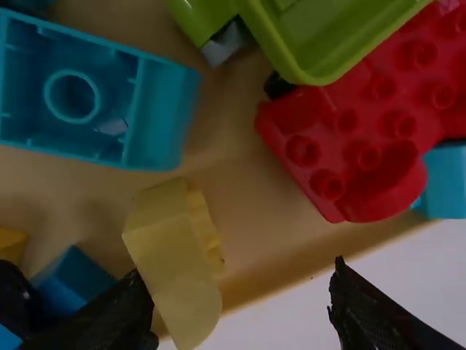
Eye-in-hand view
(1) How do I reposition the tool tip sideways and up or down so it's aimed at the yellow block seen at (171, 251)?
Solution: Slide 2.0 cm to the left and 1.8 cm up.
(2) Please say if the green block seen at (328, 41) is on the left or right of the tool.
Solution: right
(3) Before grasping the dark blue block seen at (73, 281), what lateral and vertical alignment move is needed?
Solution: Translate 5.7 cm to the left and 0.2 cm down.
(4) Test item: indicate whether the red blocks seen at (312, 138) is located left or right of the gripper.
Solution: I'd say right.
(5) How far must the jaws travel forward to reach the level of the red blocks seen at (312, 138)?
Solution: 1.5 cm in the pointing direction.
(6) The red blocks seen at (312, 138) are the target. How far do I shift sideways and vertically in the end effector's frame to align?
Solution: The in-plane displacement from the gripper axis to the red blocks seen at (312, 138) amounts to 2.3 cm to the right and 4.4 cm up.
